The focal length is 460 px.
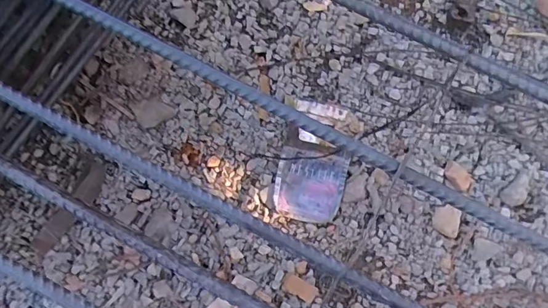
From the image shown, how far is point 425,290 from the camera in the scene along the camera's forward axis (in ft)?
1.56

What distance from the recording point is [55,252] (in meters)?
0.46

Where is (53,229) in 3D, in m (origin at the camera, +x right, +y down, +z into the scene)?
(-0.225, 0.077, 0.469)

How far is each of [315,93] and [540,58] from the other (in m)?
0.26

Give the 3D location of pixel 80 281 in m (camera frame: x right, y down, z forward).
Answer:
(-0.191, 0.127, 0.456)

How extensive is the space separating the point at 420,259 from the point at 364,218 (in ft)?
0.23

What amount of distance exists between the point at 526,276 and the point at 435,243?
0.320 ft

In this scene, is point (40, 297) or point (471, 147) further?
point (471, 147)

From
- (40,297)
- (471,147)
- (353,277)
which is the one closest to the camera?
(353,277)

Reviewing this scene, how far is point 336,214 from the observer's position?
1.567 feet

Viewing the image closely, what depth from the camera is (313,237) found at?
479 mm

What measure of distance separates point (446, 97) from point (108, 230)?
390 millimetres

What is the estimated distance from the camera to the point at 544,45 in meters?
0.53

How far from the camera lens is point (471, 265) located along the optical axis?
1.555ft

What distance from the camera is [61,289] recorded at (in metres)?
0.27

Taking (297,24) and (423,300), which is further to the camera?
(297,24)

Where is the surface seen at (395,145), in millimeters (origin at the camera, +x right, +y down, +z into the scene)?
(132, -10, 500)

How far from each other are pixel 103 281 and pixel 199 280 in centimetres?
23.1

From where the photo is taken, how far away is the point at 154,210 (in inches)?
18.57

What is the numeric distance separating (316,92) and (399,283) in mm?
221

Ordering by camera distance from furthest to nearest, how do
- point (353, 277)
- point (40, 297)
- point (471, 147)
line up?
1. point (471, 147)
2. point (40, 297)
3. point (353, 277)

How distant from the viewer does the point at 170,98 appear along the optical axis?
0.50 meters
